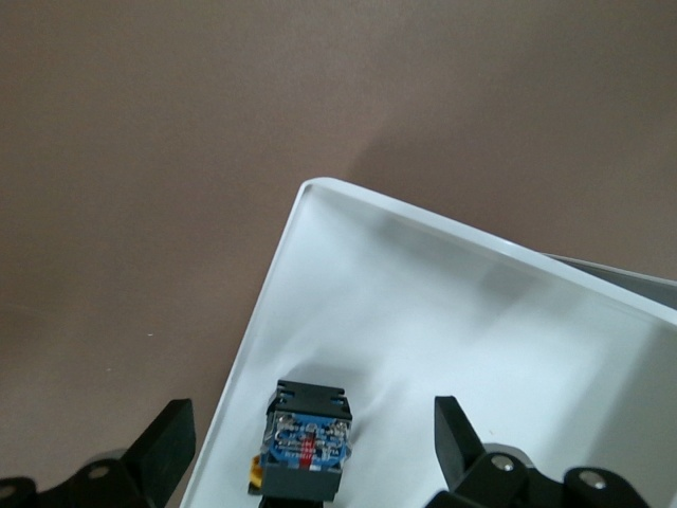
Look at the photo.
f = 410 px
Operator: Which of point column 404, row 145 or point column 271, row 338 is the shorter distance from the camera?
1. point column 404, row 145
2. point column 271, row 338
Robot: 2
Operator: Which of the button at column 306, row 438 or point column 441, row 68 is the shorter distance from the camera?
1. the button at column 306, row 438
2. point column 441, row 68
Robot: 1
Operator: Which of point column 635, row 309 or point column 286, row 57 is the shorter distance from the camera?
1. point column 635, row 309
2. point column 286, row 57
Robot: 1
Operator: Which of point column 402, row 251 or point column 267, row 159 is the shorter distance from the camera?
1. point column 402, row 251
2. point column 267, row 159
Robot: 1
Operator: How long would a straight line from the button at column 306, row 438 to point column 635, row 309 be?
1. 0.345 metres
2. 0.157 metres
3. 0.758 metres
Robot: 2
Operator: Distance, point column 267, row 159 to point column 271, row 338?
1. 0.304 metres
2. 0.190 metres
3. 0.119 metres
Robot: 3
